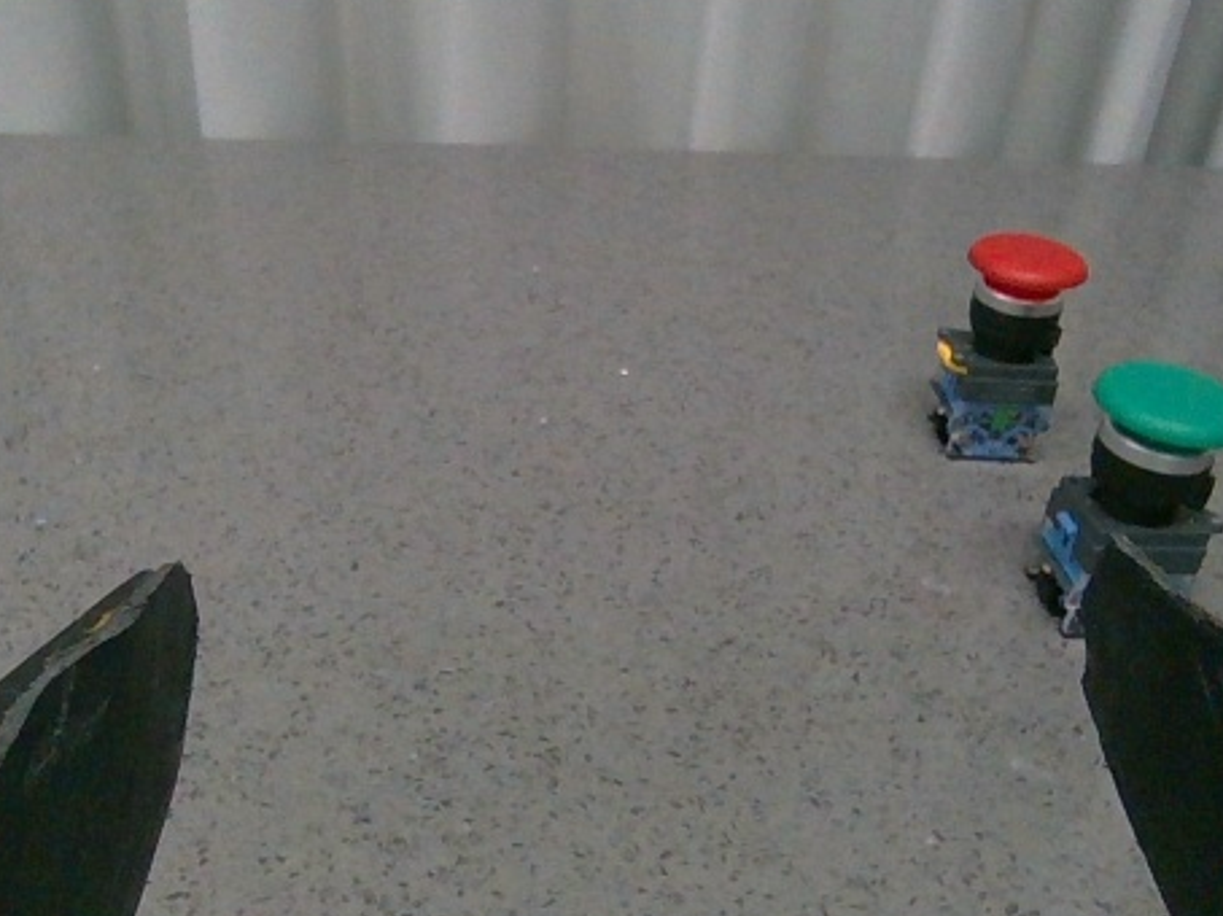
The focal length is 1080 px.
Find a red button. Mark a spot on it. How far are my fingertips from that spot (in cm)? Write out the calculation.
Where the fingertips would meet: pixel (616, 590), depth ≈ 10.2 cm
Red button: pixel (1027, 268), depth ≈ 34.9 cm
Forward = object depth − fingertip depth = 34.9 − 10.2 = 24.7 cm
Right of the fingertips ≈ 15.6 cm
Down from the fingertips ≈ -5.2 cm
Distance = √(forward² + right² + down²) = √(24.7² + 15.6² + (-5.2)²) = 29.7 cm
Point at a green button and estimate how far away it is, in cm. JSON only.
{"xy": [1170, 410], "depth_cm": 27.2}
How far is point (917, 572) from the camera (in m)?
0.331
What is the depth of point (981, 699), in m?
0.286
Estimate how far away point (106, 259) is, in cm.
52.9
